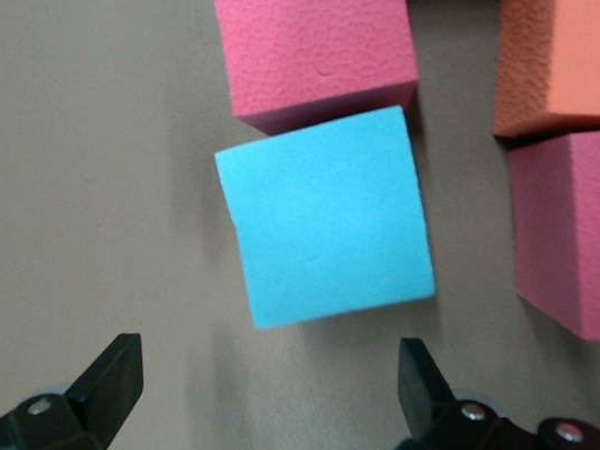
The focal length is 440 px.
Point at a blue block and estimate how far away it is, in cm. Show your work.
Position in the image: (324, 199)
Opposite edges: (307, 128), (348, 310)
Span in the image = √((348 - 307)² + (310 - 128)²) = 187 px
Physical span ≈ 5.9 cm
Depth = focal length · physical span / span in the image = 440 · 5.9 / 187 = 13.9 cm
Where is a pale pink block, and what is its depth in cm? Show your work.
Position in the image: (582, 187)
Opposite edges: (581, 133), (581, 336)
Span in the image = 336 - 133 = 203 px
Physical span ≈ 6.0 cm
Depth = focal length · physical span / span in the image = 440 · 6.0 / 203 = 13.0 cm
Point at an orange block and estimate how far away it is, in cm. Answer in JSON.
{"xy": [578, 50], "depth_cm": 12.5}
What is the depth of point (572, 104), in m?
0.126
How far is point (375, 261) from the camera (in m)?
0.135
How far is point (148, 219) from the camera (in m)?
0.208
